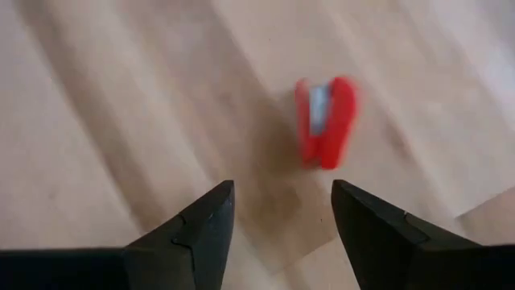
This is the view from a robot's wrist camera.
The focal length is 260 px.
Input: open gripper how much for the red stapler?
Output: Maybe 2.2 centimeters.
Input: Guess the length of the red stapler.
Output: It's about 3.5 centimeters long.
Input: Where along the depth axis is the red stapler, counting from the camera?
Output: Its depth is about 10.6 centimeters.
